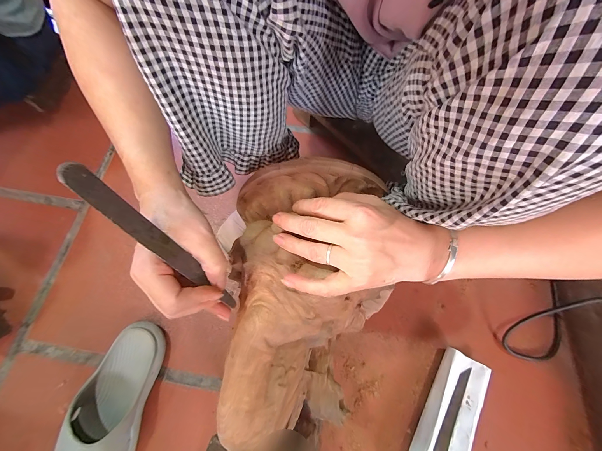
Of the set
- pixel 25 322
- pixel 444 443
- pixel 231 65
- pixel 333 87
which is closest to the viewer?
pixel 231 65

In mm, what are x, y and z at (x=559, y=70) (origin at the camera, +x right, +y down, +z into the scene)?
(100, -60, 101)

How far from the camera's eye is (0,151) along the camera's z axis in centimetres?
55.0

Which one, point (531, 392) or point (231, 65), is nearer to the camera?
point (231, 65)

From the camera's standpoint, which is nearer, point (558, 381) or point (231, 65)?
point (231, 65)

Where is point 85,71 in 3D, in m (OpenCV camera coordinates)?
(-0.193, -0.139, 0.235)

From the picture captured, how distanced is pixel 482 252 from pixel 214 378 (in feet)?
1.366

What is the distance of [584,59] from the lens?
95 mm

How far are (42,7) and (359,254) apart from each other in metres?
0.765

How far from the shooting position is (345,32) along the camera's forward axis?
0.286m

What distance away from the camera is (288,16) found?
0.187m

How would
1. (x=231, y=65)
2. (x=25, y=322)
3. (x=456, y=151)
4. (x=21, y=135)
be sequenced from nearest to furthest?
(x=456, y=151) < (x=231, y=65) < (x=25, y=322) < (x=21, y=135)

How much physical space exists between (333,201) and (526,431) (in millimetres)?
497

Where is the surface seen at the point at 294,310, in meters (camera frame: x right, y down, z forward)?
(-0.006, 0.083, 0.253)

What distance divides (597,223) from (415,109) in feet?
0.509

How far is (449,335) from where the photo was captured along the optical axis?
0.438 meters

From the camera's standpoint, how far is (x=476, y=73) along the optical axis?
134 mm

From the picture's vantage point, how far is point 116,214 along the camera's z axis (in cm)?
19.5

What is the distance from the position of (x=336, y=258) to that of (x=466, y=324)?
0.361 metres

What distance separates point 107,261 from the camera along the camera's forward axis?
48.0 centimetres

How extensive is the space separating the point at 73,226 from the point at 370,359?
0.594 m

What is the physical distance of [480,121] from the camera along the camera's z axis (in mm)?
137

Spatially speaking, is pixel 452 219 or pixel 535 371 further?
pixel 535 371
